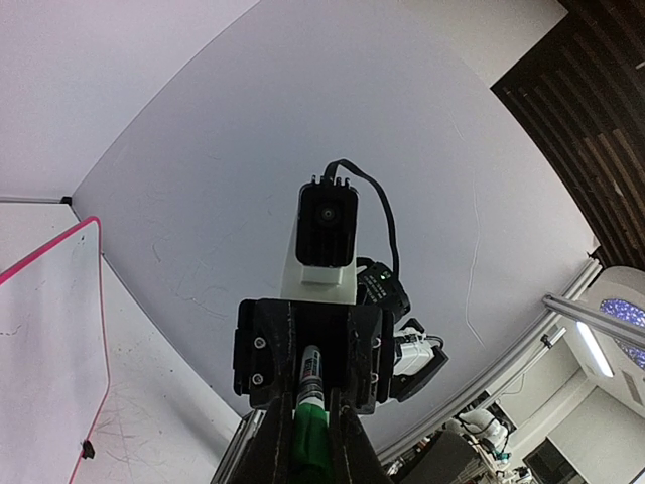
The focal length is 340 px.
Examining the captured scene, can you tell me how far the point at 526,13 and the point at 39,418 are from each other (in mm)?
2051

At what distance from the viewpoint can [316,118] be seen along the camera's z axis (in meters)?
0.73

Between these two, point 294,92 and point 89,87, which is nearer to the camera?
point 89,87

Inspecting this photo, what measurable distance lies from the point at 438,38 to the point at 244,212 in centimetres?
62.5

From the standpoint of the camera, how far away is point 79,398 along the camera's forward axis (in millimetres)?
343

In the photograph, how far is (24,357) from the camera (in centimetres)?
22.4

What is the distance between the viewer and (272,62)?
73.4 centimetres

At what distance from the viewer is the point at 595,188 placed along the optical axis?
2.22 m

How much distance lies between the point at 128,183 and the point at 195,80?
11.97 inches

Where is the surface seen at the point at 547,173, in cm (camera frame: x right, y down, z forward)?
(56.7, -15.0, 69.1)

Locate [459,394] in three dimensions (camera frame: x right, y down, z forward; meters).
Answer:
(0.349, 0.382, 0.715)

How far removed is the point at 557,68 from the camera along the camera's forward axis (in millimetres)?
1786

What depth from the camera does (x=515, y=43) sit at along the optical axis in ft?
3.96

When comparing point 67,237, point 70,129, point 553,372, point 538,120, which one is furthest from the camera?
point 553,372

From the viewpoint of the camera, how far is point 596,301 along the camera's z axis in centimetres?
221.8

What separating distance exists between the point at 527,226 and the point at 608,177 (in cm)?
236.3

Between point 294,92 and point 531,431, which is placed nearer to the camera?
point 294,92

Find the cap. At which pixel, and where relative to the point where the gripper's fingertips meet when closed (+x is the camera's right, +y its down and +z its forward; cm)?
(310, 444), offset (-0.1, -0.4, -2.5)
